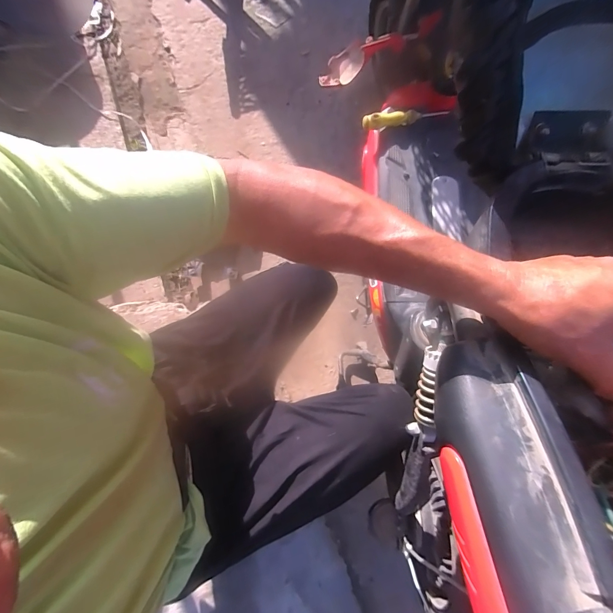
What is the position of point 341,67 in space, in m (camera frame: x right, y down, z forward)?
(0.084, -0.574, 0.762)

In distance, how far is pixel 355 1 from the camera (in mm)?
1102

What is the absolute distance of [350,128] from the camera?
115.7cm

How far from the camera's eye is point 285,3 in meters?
1.273

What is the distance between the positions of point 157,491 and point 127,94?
1.448m

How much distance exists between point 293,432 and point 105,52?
5.422ft

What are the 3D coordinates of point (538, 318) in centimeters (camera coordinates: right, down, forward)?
(16.3, 0.8, 22.2)

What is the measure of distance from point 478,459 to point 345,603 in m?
0.844

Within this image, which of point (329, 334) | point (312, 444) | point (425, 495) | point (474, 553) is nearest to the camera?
point (474, 553)

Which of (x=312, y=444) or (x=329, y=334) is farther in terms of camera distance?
(x=329, y=334)

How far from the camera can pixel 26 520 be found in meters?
0.161

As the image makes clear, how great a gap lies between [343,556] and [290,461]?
53.9cm

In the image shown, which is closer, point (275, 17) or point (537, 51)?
point (537, 51)

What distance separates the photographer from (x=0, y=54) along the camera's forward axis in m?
1.241

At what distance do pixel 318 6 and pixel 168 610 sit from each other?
6.335 ft

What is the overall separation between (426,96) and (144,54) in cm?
118.7

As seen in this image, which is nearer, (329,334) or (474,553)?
(474,553)

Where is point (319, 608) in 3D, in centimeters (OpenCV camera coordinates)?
(3.3, 74.4, 78.1)

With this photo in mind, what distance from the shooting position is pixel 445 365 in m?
0.291

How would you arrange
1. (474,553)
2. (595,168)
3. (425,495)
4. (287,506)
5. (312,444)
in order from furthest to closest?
1. (425,495)
2. (312,444)
3. (287,506)
4. (595,168)
5. (474,553)

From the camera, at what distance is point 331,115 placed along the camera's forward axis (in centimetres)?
113.4

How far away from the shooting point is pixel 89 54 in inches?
49.10

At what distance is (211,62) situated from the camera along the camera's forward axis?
3.915ft
